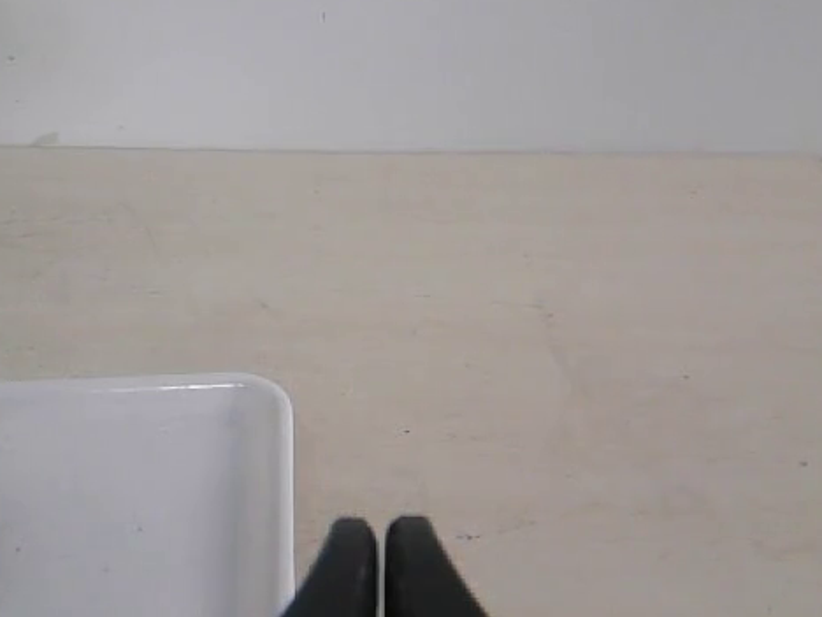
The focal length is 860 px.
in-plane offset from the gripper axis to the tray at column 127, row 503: 10.6 cm left, 11.3 cm down.
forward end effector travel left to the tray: 21.2 cm.
